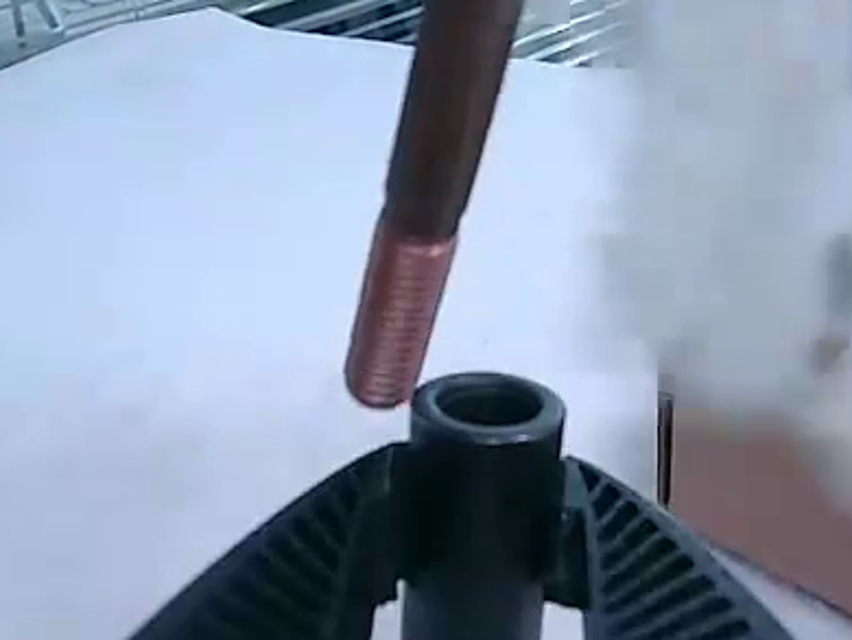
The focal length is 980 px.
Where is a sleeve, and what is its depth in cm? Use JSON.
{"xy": [477, 555], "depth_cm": 12.3}
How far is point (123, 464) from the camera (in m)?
0.260
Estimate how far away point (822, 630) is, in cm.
19.5
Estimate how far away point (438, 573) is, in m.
0.125
